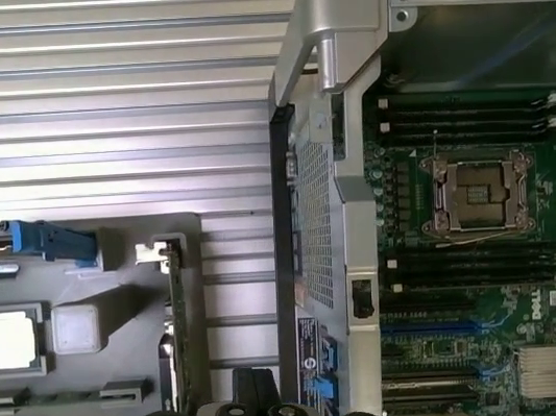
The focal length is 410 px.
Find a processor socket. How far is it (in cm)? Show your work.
Position in the image: (479, 190)
Edge pixels: (432, 196), (526, 192)
Span in pixels = √((526 − 432)² + (196 − 192)²) = 94 px
Physical span ≈ 8.4 cm
Distance from the camera = focal length × physical span / span in pixels = 410 × 8.4 / 94 = 36.6 cm
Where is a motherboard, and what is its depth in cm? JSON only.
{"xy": [460, 164], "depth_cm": 35.4}
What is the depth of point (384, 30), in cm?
21.1
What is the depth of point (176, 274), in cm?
32.1
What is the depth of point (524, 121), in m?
0.355
